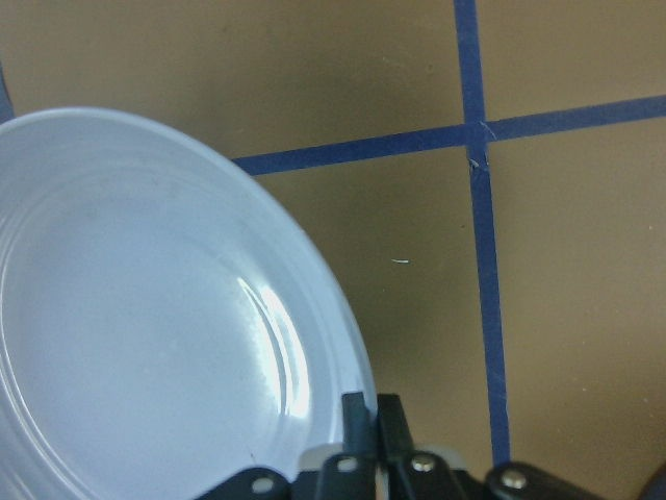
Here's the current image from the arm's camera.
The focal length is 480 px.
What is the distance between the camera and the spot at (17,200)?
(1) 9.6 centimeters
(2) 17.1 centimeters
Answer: (2)
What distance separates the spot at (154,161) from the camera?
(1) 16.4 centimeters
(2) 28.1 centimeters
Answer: (1)
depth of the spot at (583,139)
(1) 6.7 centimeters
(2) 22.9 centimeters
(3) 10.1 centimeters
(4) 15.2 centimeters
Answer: (2)
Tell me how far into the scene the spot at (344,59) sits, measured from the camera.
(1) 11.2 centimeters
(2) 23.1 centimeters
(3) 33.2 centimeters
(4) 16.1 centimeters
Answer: (2)
